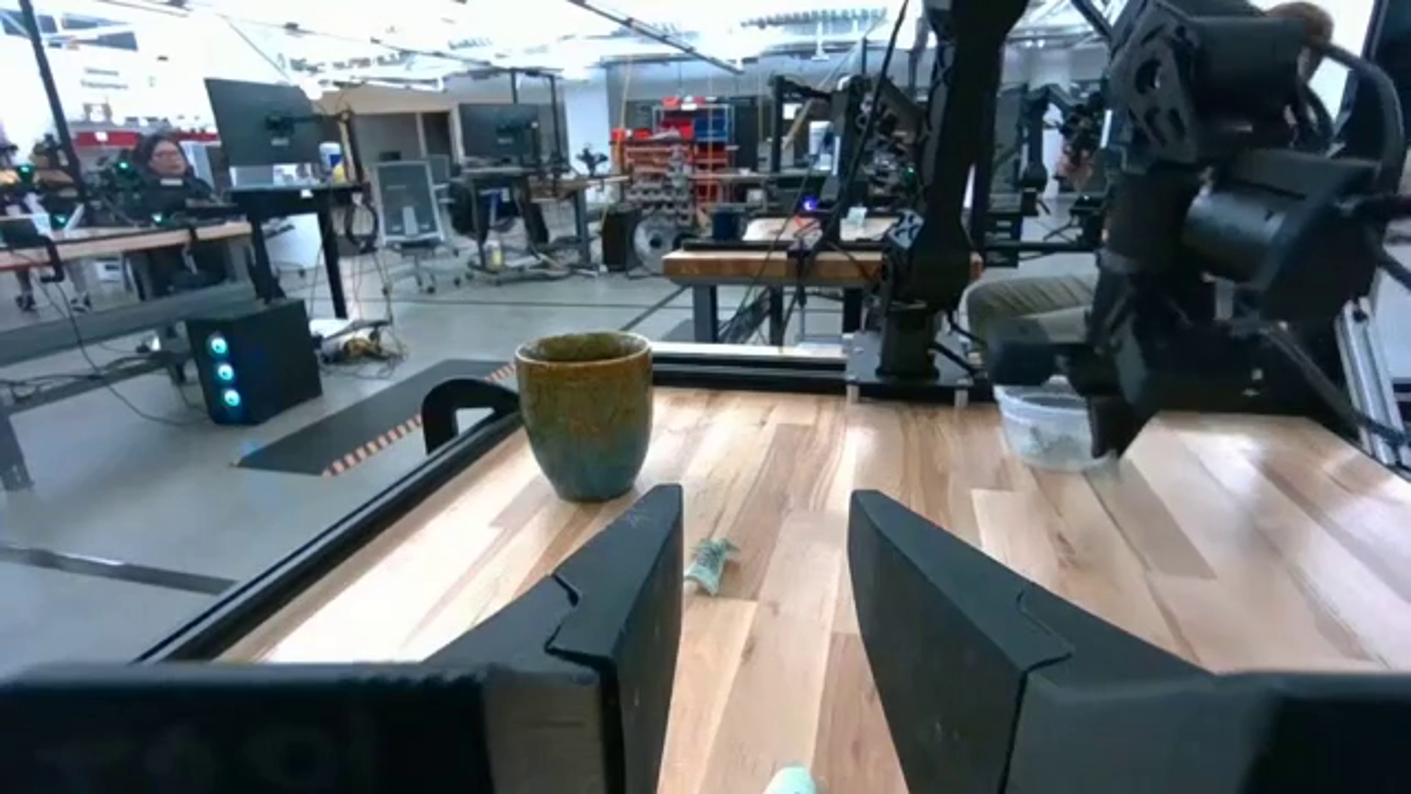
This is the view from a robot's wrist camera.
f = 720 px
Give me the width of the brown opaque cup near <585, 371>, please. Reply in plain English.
Just about 9.4 centimetres.

